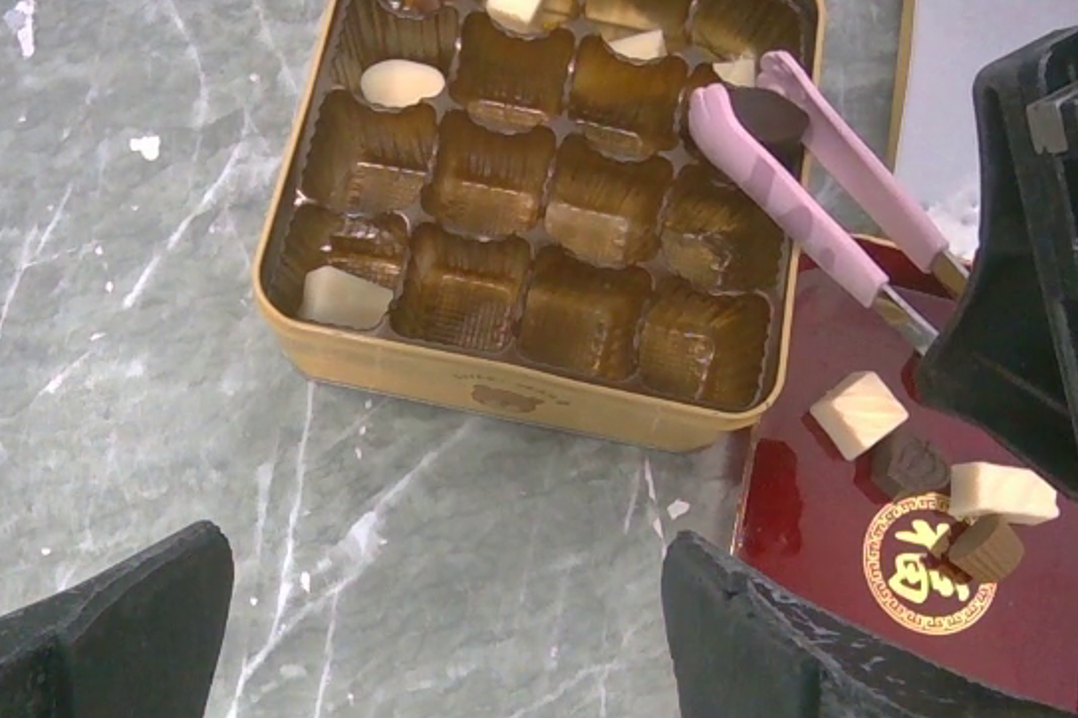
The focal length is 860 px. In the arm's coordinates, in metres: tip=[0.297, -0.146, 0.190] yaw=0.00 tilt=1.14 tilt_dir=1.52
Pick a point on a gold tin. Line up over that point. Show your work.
Gold tin: at (582, 264)
Going straight down, the gripper lands at: (404, 604)
Gap right in the picture ≈ 0.059 m
Gap up in the picture ≈ 0.119 m
Picture right, in the arm's axes = (cos(yaw), sin(yaw)) = (cos(0.00), sin(0.00)) = (1.000, 0.000)
Picture up, in the arm's axes = (-sin(yaw), cos(yaw)) = (0.000, 1.000)
Move = gap right · picture right + gap up · picture up = 0.059 · (1.000, 0.000) + 0.119 · (0.000, 1.000) = (0.059, 0.119) m
Goal = tip + move = (0.297, -0.146) + (0.059, 0.119) = (0.356, -0.027) m
Distance to move = √(0.059² + 0.119²) = 0.133 m
Lined up to begin with (within 0.02 m)? 0.133 ≥ 0.02, so no
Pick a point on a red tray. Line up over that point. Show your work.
Red tray: at (1051, 633)
Going straight down, the gripper lands at: (404, 604)
Gap right in the picture ≈ 0.253 m
Gap up in the picture ≈ -0.008 m
Picture right, in the arm's axes = (cos(yaw), sin(yaw)) = (cos(0.00), sin(0.00)) = (1.000, 0.000)
Picture up, in the arm's axes = (-sin(yaw), cos(yaw)) = (0.000, 1.000)
Move = gap right · picture right + gap up · picture up = 0.253 · (1.000, 0.000) + (-0.008) · (0.000, 1.000) = (0.253, -0.008) m
Goal = tip + move = (0.297, -0.146) + (0.253, -0.008) = (0.550, -0.154) m
Distance to move = √(0.253² + (-0.008)²) = 0.253 m
Lined up to begin with (within 0.02 m)? 0.253 ≥ 0.02, so no
